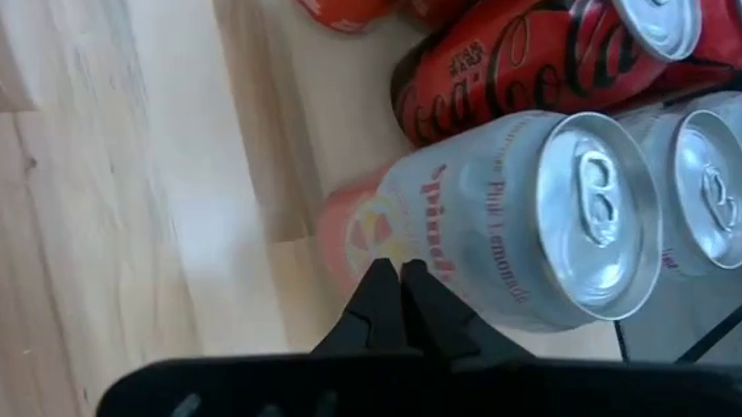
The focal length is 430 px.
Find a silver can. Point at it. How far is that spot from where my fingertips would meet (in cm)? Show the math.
Where the fingertips would meet: at (403, 279), depth ~ 10.9 cm
Silver can: at (688, 143), depth ~ 14.5 cm
Ahead = object depth - fingertip depth = 14.5 - 10.9 = 3.6 cm
Right of the fingertips ~ 10.2 cm
Down from the fingertips ~ -4.1 cm
Distance = sqrt(ahead**2 + right**2 + down**2) = sqrt(3.6**2 + 10.2**2 + (-4.1)**2) = 11.6 cm
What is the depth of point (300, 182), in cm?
24.8
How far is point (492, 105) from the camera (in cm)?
17.9
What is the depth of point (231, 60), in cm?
23.9
